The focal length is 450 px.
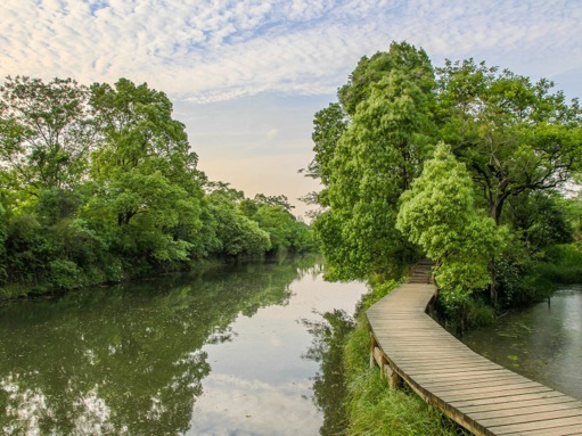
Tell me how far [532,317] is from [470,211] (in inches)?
223

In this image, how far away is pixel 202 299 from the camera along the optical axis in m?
21.6

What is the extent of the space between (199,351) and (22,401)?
4.36 meters

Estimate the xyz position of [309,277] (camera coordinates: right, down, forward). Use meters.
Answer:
(1.46, 4.58, 34.43)

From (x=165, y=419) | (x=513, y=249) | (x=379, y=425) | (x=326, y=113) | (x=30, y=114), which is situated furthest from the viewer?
(x=30, y=114)

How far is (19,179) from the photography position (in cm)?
2619

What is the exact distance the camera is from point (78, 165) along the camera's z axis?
1077 inches

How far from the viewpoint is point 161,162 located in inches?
1168

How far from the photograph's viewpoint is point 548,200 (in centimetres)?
2186

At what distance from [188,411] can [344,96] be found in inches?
581

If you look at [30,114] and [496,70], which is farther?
[30,114]

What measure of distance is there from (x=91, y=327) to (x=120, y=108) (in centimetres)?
1879

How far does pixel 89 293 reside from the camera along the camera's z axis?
2377 cm

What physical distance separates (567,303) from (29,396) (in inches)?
709

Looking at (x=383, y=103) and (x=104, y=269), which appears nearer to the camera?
(x=383, y=103)

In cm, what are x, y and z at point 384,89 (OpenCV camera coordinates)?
(340, -466, 1589)

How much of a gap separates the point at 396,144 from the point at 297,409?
10.0 metres

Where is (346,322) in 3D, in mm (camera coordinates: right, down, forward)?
(1940, 3604, 15217)

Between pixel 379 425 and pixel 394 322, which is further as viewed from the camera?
pixel 394 322

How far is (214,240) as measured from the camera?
139 feet

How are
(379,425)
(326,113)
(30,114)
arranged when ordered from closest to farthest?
1. (379,425)
2. (326,113)
3. (30,114)

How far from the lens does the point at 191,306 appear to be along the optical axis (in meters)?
19.6

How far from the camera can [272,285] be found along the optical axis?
27838 mm
